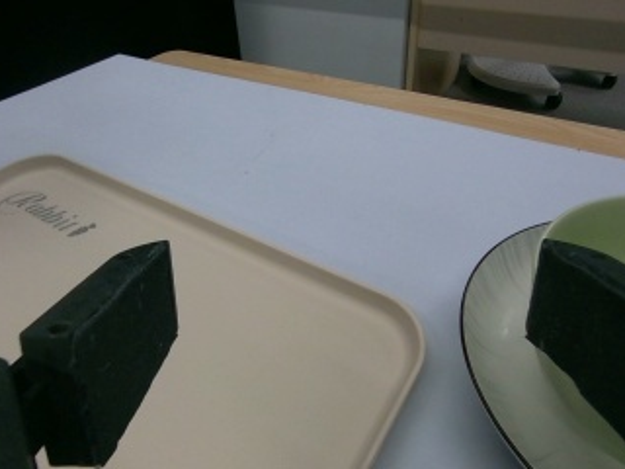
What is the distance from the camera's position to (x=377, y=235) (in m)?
0.283

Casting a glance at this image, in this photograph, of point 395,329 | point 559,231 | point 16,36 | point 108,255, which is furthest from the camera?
point 16,36

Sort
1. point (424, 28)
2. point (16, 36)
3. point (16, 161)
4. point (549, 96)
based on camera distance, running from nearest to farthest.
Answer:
point (16, 161) < point (16, 36) < point (424, 28) < point (549, 96)

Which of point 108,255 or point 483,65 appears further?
point 483,65

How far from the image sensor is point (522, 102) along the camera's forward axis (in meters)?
1.641

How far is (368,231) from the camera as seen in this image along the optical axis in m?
0.287

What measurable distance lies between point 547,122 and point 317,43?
1211mm

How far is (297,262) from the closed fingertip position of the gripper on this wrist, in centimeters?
14.6

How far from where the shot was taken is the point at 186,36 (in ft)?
4.397

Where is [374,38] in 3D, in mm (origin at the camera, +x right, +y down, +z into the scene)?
(200, -639, 1377)

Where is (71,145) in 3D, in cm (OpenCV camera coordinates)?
(-23.4, -8.6, 41.1)

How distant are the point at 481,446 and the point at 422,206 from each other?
0.168m

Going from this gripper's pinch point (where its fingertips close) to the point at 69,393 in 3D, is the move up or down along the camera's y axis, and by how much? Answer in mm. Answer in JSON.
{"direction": "down", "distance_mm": 16}

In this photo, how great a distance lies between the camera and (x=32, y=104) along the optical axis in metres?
0.497

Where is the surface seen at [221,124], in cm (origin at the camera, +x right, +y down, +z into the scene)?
(-9.1, -11.0, 42.4)

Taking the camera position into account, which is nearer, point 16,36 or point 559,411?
point 559,411

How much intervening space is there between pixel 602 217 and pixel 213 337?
0.196 m

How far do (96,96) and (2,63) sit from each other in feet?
2.201

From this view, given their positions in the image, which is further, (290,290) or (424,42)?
(424,42)

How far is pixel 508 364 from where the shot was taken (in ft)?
0.623

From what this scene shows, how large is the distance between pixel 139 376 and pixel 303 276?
0.181 meters

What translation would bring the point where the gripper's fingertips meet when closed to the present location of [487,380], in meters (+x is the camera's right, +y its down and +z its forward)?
(0.064, 0.054, 0.064)

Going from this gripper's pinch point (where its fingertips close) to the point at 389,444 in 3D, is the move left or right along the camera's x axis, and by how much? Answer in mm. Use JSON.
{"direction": "right", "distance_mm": 24}

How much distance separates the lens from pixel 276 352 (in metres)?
0.219

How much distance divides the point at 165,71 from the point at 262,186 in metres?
0.319

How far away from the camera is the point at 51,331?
0.062 metres

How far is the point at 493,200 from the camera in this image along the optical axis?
0.304m
